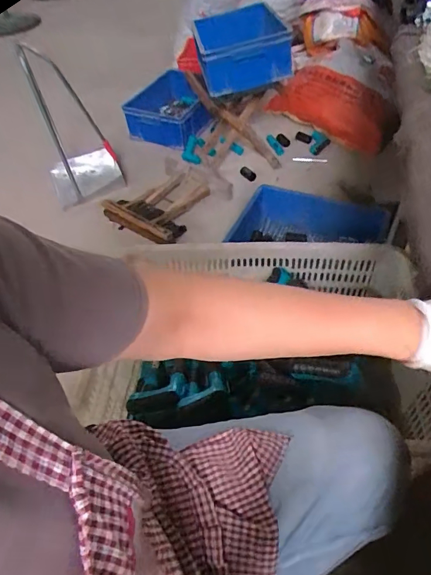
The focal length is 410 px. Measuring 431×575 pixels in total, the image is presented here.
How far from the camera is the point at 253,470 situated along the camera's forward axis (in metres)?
0.44

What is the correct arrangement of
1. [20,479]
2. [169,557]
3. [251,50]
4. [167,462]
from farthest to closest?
[251,50], [167,462], [169,557], [20,479]

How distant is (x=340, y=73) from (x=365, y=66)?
96 mm

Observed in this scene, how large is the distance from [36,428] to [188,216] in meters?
1.21

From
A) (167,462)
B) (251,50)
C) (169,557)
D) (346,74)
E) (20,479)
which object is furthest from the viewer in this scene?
(346,74)

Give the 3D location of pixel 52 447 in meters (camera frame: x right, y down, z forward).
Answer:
(-0.089, 0.087, 0.225)

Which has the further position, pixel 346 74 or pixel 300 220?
pixel 346 74

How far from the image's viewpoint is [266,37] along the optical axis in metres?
1.18

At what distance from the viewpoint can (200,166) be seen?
1633 millimetres

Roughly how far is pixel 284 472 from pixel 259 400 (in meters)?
0.28

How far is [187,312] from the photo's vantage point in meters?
0.35

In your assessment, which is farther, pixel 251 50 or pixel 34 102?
pixel 34 102

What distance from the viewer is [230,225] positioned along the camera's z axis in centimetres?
137.4

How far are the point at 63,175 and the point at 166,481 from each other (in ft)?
4.61

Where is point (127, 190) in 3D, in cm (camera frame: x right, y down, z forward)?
(-32.0, -35.2, 149.4)

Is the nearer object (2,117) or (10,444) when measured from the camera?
(10,444)

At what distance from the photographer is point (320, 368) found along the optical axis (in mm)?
698

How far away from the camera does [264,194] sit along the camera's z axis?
1.29 metres

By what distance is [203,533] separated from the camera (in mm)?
417

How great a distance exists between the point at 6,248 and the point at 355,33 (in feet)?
6.05

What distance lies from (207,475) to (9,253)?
331 millimetres

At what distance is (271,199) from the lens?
1.29 meters

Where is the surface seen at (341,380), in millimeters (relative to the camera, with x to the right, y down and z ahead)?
(209, 154, 681)
